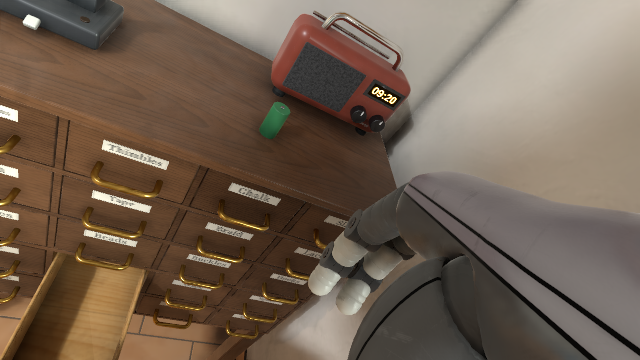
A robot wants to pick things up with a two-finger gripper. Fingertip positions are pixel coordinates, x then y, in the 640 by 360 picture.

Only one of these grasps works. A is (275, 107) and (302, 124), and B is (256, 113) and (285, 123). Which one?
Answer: B

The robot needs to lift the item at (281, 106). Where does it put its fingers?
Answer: [[257, 114], [287, 133]]

